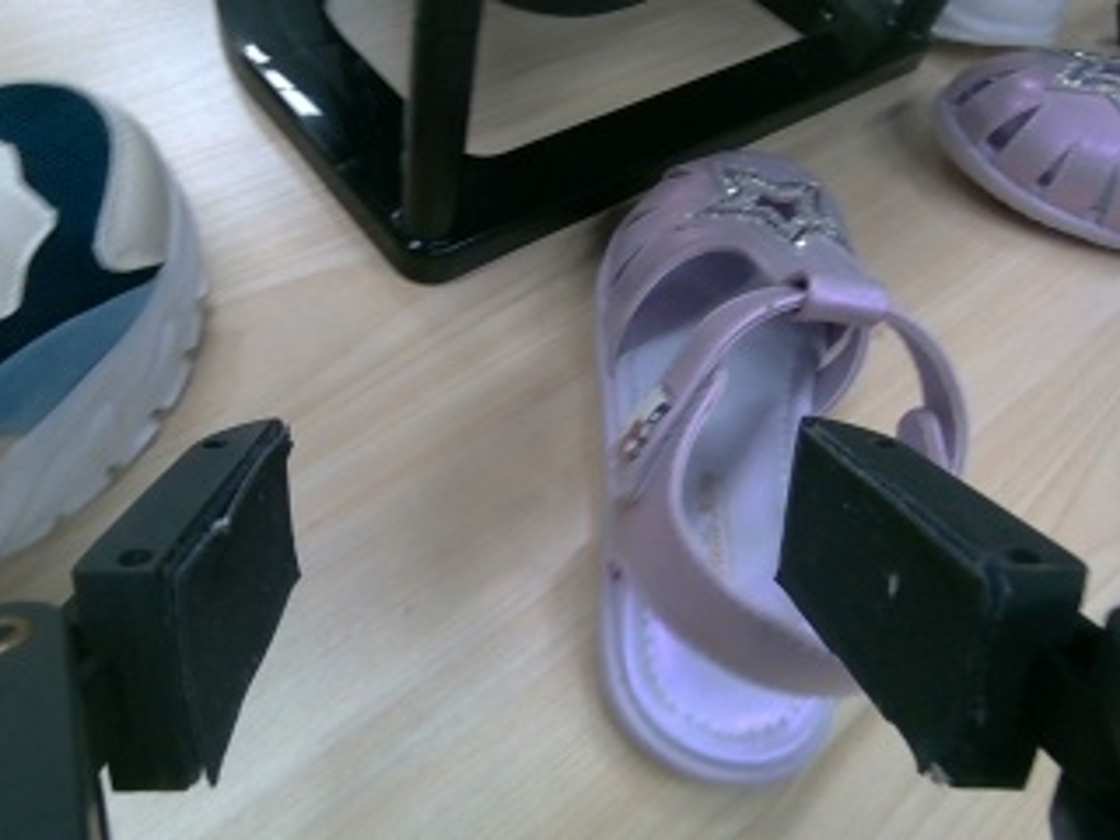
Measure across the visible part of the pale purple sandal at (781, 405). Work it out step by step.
Actual size ≈ 15.9 cm
Edge pixels: (779, 158), (786, 774)
Apparent size = sqrt((786 - 779)^2 + (774 - 158)^2) = 616 px
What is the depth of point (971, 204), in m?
0.283
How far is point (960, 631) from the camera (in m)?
0.069
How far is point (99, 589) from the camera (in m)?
0.067
